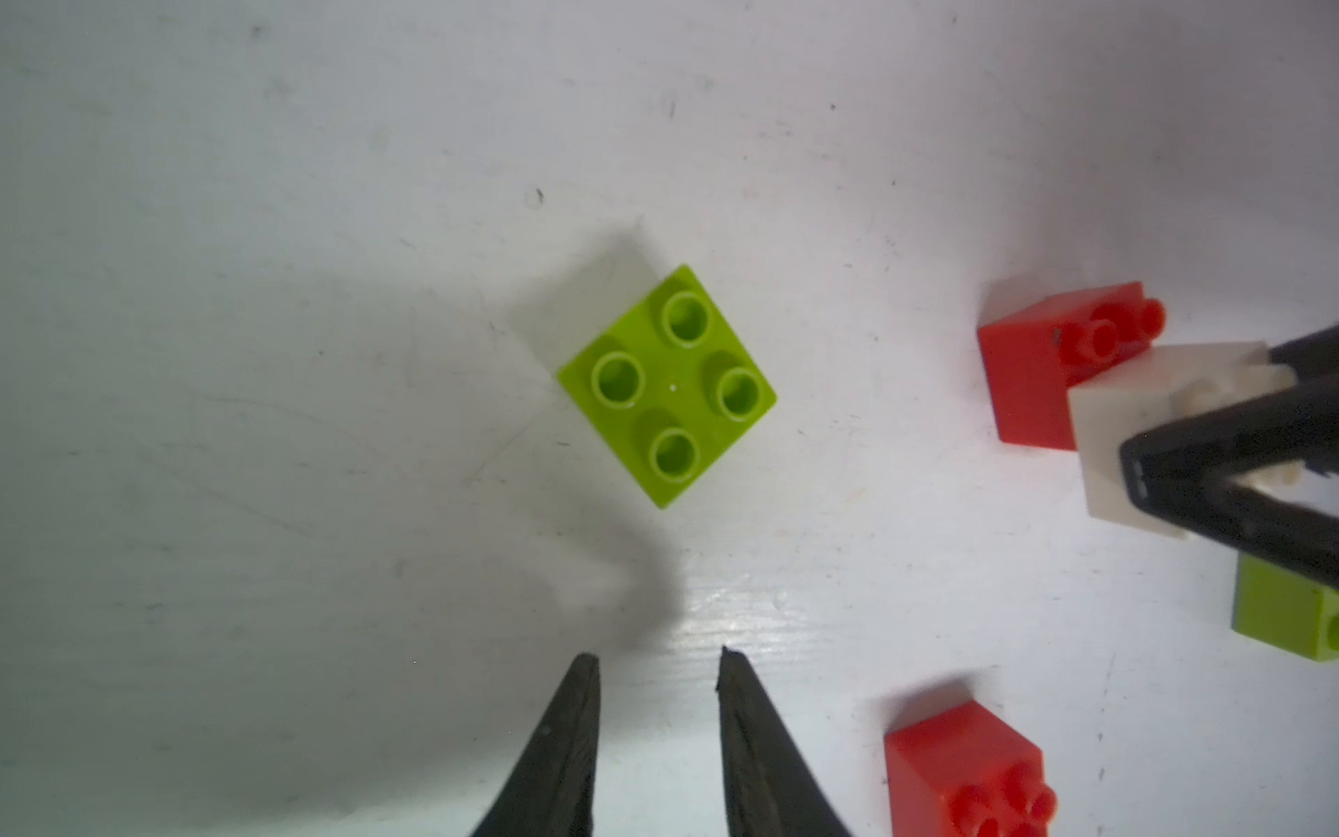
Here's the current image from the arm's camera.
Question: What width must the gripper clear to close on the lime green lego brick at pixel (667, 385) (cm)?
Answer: I'd estimate 3.1cm.

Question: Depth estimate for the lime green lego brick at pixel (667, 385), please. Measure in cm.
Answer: 8.6cm.

